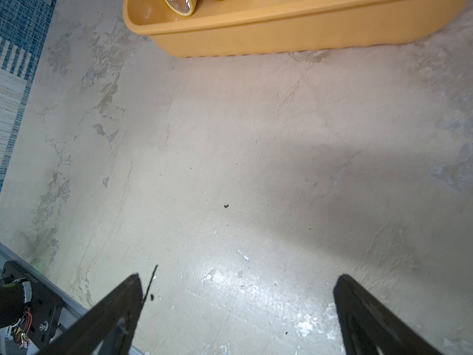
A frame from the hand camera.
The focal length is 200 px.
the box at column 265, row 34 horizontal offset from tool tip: Right: 2.5 centimetres.
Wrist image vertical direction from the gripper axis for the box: Up.
